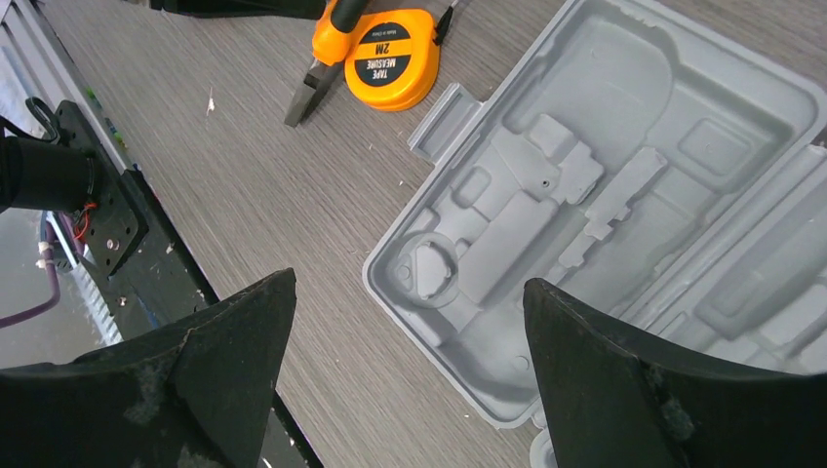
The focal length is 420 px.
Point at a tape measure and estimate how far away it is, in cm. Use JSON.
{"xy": [391, 62], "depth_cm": 25.2}
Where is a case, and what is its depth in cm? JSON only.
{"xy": [624, 184], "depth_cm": 19.6}
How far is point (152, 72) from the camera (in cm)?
39.0
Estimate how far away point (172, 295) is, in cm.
35.8
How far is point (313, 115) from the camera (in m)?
0.303
